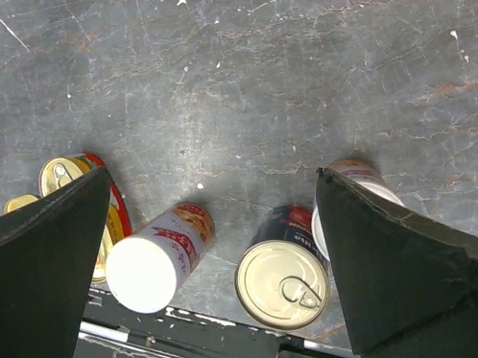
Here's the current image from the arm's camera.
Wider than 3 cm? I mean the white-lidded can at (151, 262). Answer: yes
